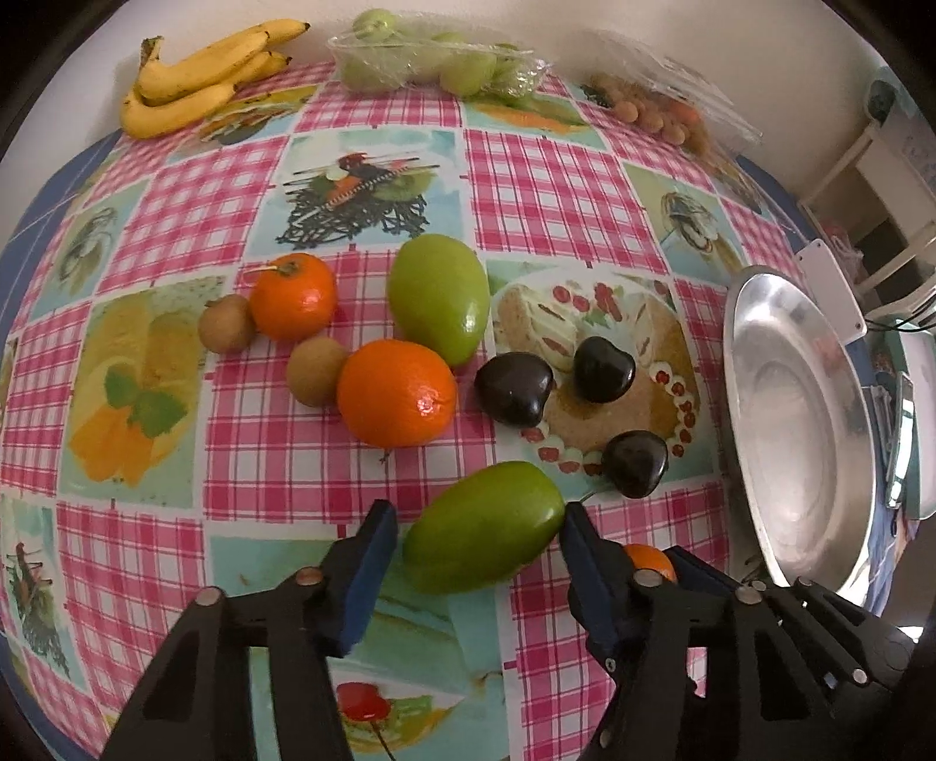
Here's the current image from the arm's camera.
If a robot that mixes up left and right were told to grab the one on the right in this view, which of the green mango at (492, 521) or the small brown fruit at (226, 326) would it grab? Answer: the small brown fruit
Cropping slivers off the image's upper edge, which object is lost sooner, the green mango or the small brown fruit at (226, 326)? Answer: the small brown fruit
From the camera's view, which side of the large orange at (398, 392) faces away from the small brown fruit at (226, 326), left or right, so a sideways reach there won't hit the small brown fruit at (226, 326)? Answer: right
Using the usual image convention with the origin at the top-left corner, which has a greater row index: the green mango or the green mango-like fruit at (437, 284)? Answer: the green mango
